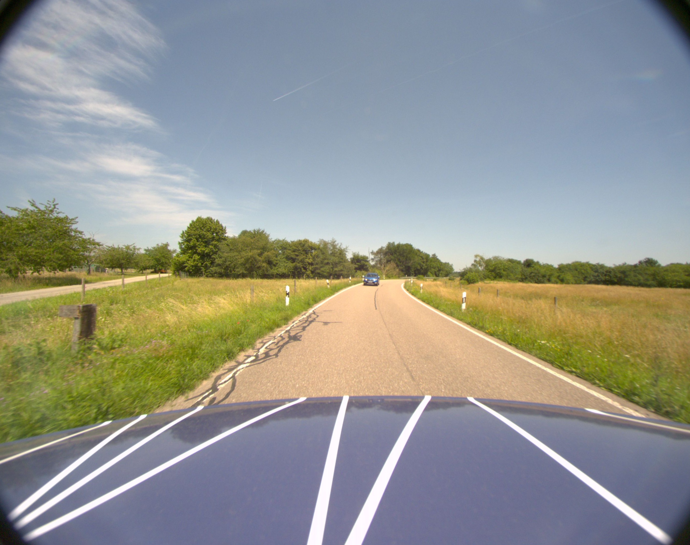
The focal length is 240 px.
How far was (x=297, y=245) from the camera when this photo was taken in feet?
185

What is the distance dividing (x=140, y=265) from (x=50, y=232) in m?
41.6

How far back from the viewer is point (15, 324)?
340 inches

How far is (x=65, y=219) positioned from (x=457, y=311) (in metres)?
35.9

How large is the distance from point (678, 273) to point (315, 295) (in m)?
112

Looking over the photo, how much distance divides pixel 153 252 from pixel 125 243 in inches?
1010

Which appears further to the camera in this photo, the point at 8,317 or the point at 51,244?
the point at 51,244

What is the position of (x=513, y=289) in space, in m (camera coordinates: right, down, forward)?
(22.92, 1.91, 33.19)

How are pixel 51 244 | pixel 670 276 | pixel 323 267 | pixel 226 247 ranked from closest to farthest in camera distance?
pixel 51 244, pixel 226 247, pixel 323 267, pixel 670 276

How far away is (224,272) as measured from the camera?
4854cm

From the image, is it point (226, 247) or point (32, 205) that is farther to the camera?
point (226, 247)

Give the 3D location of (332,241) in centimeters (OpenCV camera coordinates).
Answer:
(-364, -899, 6512)

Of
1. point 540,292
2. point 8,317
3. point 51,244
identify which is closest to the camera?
point 8,317

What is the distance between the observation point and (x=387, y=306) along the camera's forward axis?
11.8 metres

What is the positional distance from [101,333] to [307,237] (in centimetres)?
5557

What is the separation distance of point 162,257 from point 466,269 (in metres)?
88.8

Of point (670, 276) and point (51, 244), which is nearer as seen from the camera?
point (51, 244)

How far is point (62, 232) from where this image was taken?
23157mm

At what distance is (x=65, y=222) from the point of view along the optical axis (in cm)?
2313

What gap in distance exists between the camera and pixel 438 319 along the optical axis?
9.69 metres

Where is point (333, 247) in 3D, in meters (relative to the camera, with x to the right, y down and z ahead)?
(-3.23, -7.04, 60.50)

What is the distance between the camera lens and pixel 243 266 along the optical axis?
49.4m

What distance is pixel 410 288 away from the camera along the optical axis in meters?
24.0
